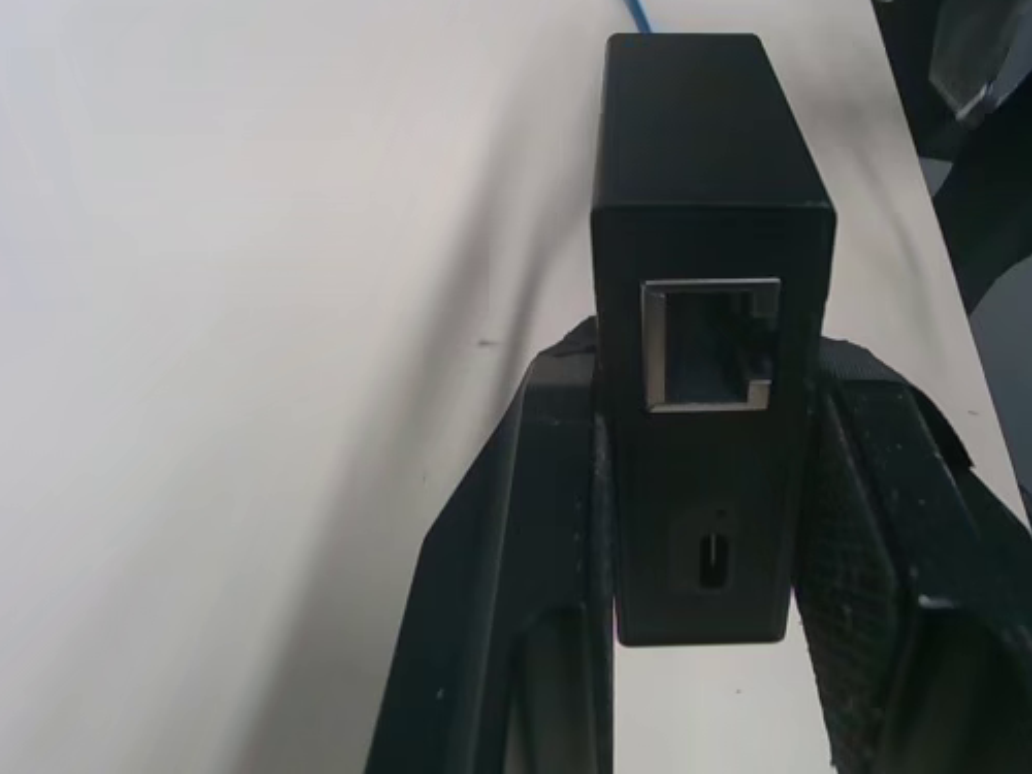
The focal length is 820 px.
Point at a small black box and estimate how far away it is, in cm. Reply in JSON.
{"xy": [711, 226], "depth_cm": 6.8}
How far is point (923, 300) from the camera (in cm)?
31.2
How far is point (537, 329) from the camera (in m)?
0.24
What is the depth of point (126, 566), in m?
0.16
